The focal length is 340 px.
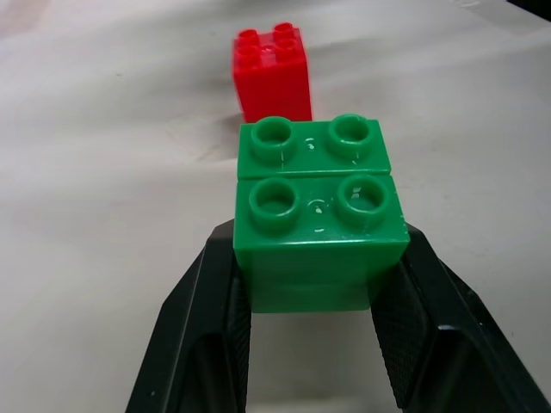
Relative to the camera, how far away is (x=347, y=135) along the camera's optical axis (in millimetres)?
80

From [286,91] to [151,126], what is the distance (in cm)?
7.9

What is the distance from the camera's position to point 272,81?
0.438ft

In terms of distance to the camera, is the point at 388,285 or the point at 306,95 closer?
the point at 388,285

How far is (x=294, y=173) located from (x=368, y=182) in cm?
1.6

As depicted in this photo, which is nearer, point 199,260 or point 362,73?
point 199,260

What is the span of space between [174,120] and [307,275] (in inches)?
5.21

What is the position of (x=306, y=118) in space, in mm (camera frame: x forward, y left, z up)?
(146, -13, 38)

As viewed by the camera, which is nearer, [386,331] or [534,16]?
[386,331]

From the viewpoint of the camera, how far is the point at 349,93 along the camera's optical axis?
16.8 centimetres

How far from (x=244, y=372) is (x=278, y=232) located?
0.029 m

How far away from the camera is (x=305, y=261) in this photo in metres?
0.069

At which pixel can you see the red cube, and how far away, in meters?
(271, 72), 0.131 meters

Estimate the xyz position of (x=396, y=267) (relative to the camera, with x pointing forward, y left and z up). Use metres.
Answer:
(0.072, -0.025, -0.013)

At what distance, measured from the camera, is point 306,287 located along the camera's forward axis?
76mm

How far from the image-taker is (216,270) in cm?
6.8

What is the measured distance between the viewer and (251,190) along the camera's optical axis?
68mm

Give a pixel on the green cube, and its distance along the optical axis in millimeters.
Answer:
(319, 224), 67 millimeters

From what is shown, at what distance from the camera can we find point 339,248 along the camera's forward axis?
6.5 cm
